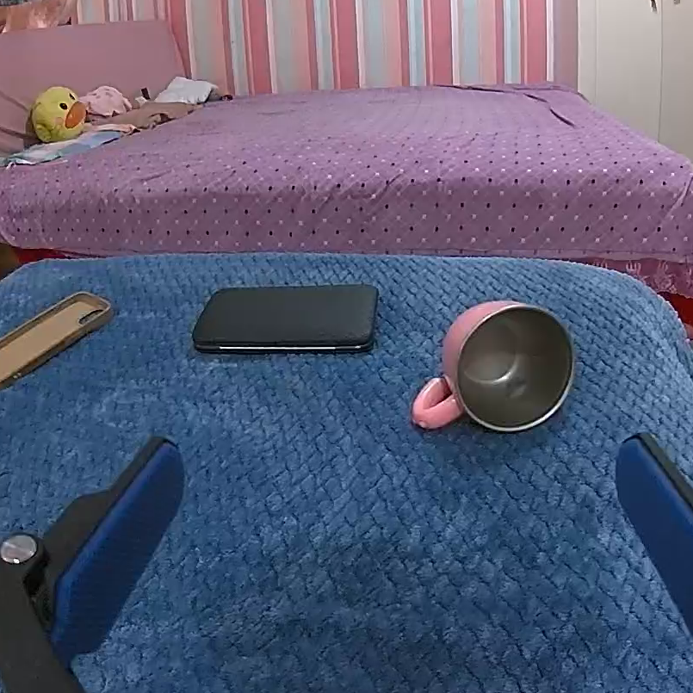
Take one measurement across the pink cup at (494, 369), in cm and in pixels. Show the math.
Real size ≈ 7.9 cm
Opposite edges: (491, 430), (498, 301)
Size in pixels = √((498 - 491)² + (430 - 301)²) = 129 px
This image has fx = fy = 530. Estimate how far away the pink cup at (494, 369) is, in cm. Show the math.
Depth = focal length × real size / size in pixels = 530 × 7.9 / 129 = 32.5 cm
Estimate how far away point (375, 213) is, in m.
1.053
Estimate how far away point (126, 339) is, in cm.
42.8
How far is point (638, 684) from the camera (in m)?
0.159
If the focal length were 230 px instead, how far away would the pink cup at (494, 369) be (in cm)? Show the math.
Depth = focal length × real size / size in pixels = 230 × 7.9 / 129 = 14.1 cm
